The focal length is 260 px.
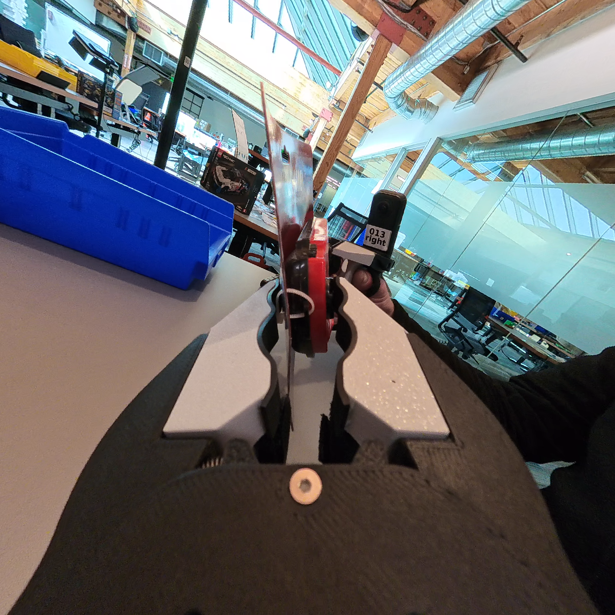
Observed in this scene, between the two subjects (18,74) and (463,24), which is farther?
(463,24)

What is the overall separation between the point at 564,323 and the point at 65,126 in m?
3.510

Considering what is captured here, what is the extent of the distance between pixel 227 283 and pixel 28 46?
3865mm

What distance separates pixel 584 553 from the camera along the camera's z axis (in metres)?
0.254

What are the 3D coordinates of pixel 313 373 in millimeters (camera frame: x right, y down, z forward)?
(8, 85, 331)

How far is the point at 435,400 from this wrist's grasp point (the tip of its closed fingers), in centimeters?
9.8

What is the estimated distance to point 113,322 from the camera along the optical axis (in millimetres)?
247

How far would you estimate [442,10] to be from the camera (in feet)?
9.638

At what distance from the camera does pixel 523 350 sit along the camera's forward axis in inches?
133.24

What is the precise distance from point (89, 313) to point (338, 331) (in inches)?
10.08

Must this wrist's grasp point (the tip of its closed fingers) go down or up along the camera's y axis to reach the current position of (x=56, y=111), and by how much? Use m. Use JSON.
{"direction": "up", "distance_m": 1.717}

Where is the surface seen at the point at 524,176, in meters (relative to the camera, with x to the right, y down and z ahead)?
(2.773, -1.674, 3.293)

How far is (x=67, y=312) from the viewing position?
9.11 inches

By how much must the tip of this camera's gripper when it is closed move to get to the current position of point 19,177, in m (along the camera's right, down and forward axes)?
(-0.298, -0.119, 0.115)

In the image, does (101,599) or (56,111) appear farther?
(56,111)

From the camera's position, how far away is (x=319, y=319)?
0.406ft

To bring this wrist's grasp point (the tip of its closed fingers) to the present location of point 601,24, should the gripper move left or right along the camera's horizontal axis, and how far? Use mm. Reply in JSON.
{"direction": "right", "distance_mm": 2272}

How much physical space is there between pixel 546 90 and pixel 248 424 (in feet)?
11.847

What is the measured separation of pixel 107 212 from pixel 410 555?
1.236 ft

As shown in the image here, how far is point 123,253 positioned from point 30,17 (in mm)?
8269

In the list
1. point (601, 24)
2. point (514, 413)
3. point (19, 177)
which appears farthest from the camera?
point (601, 24)

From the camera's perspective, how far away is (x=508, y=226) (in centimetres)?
320.9

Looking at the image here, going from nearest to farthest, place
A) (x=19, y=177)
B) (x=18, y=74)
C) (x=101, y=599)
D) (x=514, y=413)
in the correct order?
(x=101, y=599)
(x=19, y=177)
(x=514, y=413)
(x=18, y=74)

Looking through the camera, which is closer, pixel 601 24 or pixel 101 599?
pixel 101 599

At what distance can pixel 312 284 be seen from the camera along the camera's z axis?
0.119m

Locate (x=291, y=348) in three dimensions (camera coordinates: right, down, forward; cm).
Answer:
(-0.8, 2.2, 14.0)

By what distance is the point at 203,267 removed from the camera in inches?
13.11
